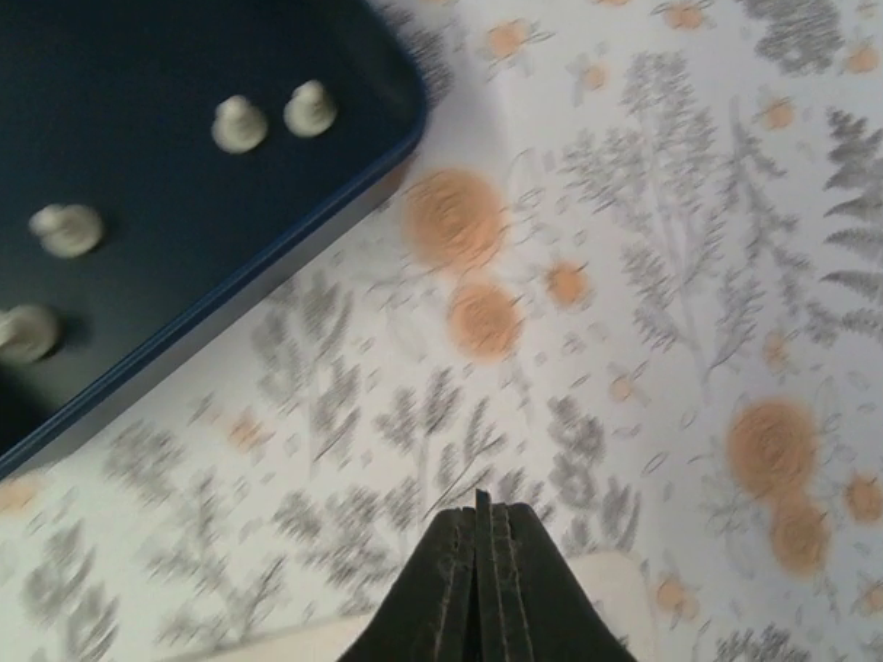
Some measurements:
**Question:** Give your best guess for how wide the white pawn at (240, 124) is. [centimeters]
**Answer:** Roughly 2.0 cm.

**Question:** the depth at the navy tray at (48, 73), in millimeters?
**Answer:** Roughly 214 mm.

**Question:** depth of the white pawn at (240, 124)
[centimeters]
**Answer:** Roughly 21.3 cm.

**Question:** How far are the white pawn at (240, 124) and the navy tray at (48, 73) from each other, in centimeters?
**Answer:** Roughly 7.0 cm.

